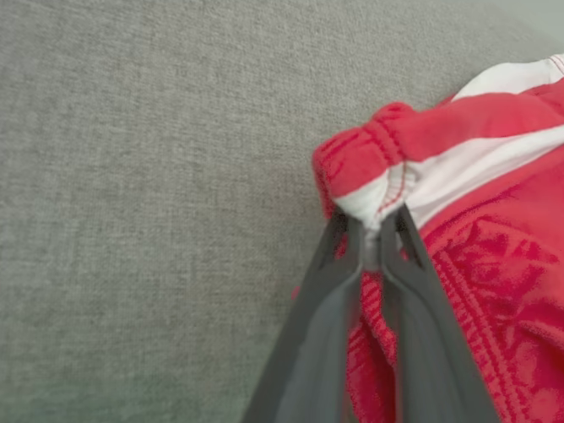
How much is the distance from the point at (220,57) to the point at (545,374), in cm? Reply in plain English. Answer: The point at (220,57) and the point at (545,374) sit about 15.0 cm from each other.
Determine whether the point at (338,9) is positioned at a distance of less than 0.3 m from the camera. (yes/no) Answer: yes
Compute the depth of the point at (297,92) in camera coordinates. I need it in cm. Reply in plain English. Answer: The range from the camera to the point at (297,92) is 15.6 cm.
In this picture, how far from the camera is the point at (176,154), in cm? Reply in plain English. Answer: In camera coordinates, the point at (176,154) has a depth of 12.8 cm.
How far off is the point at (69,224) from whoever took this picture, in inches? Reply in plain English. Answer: From the viewpoint of this photo, the point at (69,224) is 4.3 in away.
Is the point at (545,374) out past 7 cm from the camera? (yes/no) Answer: yes
